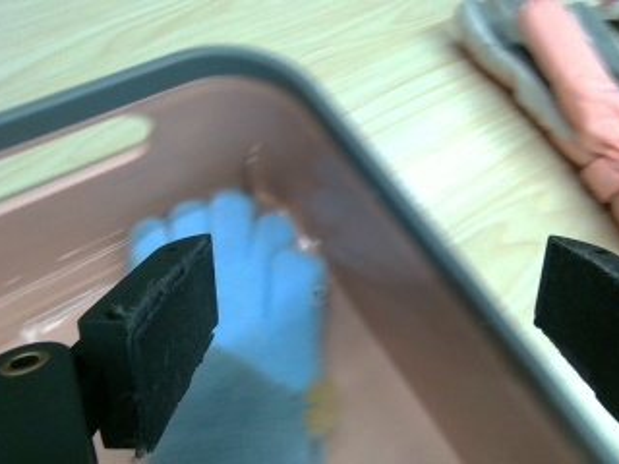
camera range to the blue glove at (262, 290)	7.8 inches
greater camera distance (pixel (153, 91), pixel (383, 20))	pixel (383, 20)
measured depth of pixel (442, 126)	10.4 inches
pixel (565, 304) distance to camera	3.2 inches
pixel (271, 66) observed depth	6.0 inches
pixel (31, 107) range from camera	5.2 inches
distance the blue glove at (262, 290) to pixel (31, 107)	4.4 inches
